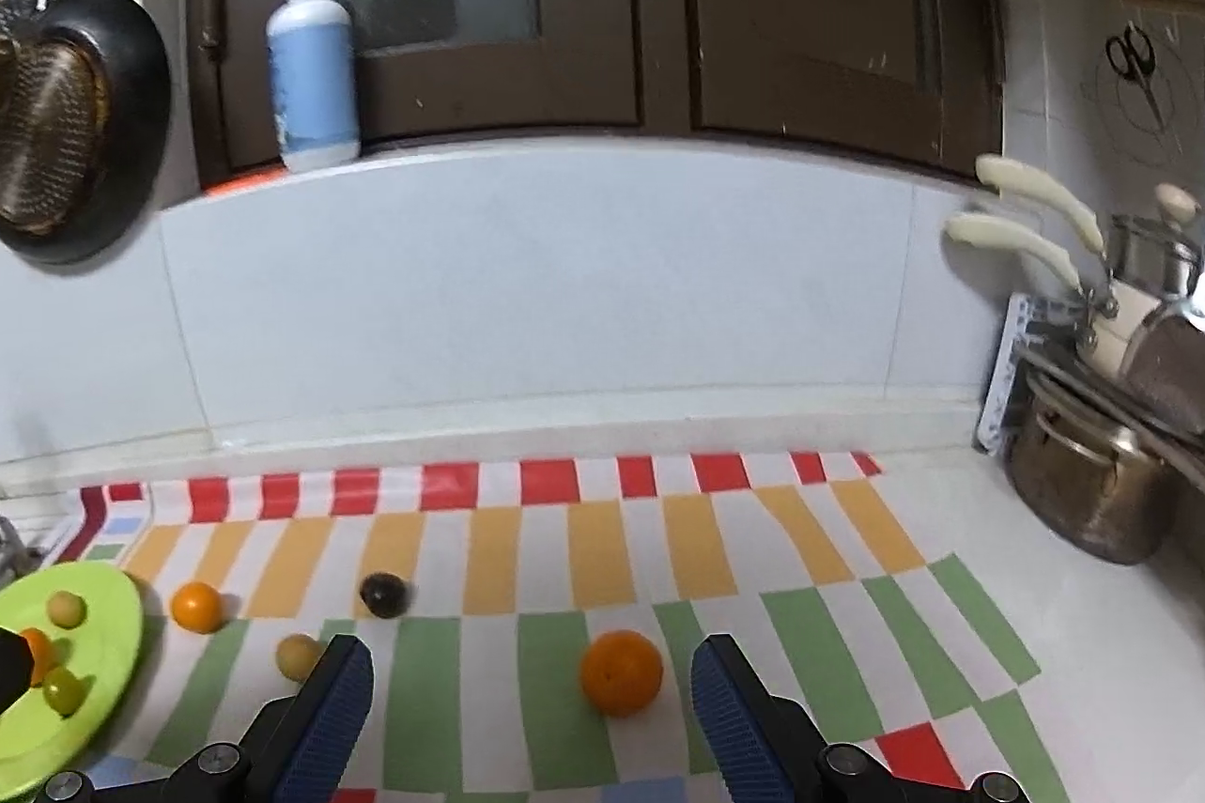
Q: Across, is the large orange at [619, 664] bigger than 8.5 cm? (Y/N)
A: N
